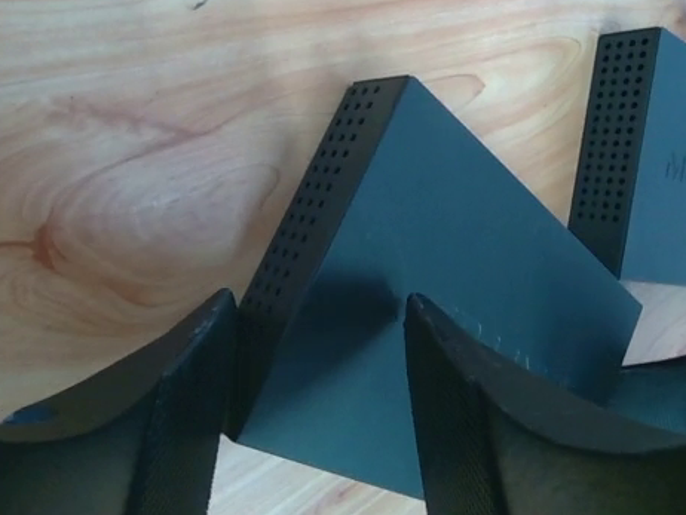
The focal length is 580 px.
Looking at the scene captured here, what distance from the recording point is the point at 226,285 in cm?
15.2

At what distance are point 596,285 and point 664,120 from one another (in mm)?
76

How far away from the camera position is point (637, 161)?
0.225 meters

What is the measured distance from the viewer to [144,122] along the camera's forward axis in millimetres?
131

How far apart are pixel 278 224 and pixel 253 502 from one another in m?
0.081

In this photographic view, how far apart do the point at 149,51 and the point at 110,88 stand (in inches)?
0.50

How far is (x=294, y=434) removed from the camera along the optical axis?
5.57 inches

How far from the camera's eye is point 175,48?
5.21 inches

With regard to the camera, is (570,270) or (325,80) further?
(570,270)

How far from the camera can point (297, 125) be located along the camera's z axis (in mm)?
157

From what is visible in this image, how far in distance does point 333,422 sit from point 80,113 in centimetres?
9.5

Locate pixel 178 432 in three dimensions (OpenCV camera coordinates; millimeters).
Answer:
(-25, 27, 90)

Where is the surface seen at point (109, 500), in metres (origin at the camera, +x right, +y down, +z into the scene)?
(-0.025, 0.026, 0.061)

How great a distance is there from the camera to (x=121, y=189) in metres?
0.131

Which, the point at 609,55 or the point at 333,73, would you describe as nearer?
the point at 333,73

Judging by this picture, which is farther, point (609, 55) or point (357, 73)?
point (609, 55)

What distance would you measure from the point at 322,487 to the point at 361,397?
5.0cm

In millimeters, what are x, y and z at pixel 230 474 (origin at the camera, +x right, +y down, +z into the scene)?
(-31, 60, 161)

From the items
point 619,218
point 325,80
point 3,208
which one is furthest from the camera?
point 619,218

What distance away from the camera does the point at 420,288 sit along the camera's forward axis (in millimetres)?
159

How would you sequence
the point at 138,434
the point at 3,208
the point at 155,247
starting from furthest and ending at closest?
the point at 155,247 → the point at 3,208 → the point at 138,434

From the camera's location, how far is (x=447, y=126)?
0.154m

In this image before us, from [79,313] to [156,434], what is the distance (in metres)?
0.064
